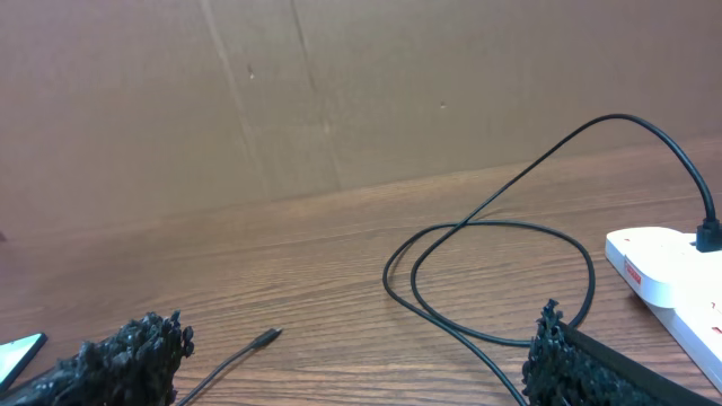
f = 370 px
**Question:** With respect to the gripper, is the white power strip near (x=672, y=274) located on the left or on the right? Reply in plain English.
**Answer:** To center on the white power strip near (x=672, y=274), the arm must translate right.

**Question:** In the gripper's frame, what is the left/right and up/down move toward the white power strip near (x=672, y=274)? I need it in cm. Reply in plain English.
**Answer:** Aligning the claw with the white power strip near (x=672, y=274) in the gripper's own frame takes 22.1 cm to the right and 8.1 cm down.

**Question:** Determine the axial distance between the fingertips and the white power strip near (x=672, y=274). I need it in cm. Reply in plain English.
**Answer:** In the gripper's forward direction, the gap from the tips to the white power strip near (x=672, y=274) measures 14.0 cm.

